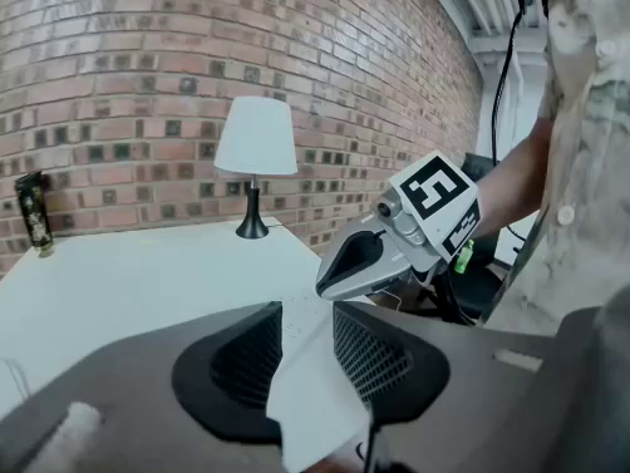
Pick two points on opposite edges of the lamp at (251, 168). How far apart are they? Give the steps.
True span ≈ 19.5 cm
Opposite edges: (215, 168), (296, 168)
Apparent span = 296 - 215 = 81 px
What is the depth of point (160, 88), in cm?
37.1
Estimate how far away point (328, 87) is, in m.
0.61
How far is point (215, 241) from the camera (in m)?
0.47
